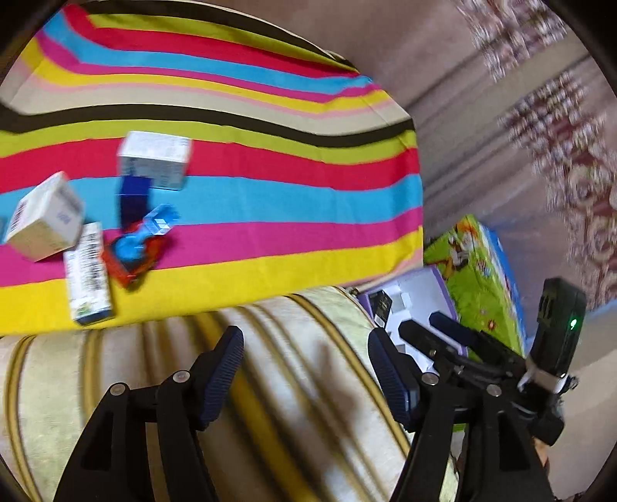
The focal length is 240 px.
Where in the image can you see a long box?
[88,270]

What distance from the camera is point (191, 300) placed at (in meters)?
0.177

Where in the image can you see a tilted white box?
[44, 217]

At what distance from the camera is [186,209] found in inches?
8.06

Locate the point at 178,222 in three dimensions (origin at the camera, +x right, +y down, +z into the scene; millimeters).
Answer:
(-116, -41, 195)

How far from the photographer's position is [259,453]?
8.8cm

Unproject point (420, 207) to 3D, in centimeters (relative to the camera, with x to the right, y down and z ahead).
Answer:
(21.4, -11.1, 39.3)

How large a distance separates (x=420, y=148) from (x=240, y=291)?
2.982 feet

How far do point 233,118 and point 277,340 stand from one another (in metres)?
0.331

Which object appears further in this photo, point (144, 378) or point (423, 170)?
point (423, 170)

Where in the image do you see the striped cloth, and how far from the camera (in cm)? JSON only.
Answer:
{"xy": [270, 192], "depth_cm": 27.9}

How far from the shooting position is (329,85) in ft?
1.573

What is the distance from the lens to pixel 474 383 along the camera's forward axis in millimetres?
101

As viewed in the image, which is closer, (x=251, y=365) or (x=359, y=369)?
(x=251, y=365)

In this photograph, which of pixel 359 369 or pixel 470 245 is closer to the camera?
pixel 359 369

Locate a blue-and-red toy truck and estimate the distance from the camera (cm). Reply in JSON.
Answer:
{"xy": [137, 246], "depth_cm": 13.1}

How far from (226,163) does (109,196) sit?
5.70 inches

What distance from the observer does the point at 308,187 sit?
0.326 meters

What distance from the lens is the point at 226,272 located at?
206mm

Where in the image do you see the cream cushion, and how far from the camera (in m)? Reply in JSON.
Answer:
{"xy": [289, 406], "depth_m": 0.116}

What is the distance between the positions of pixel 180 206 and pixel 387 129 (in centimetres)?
44.9

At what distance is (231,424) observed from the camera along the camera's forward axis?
95mm
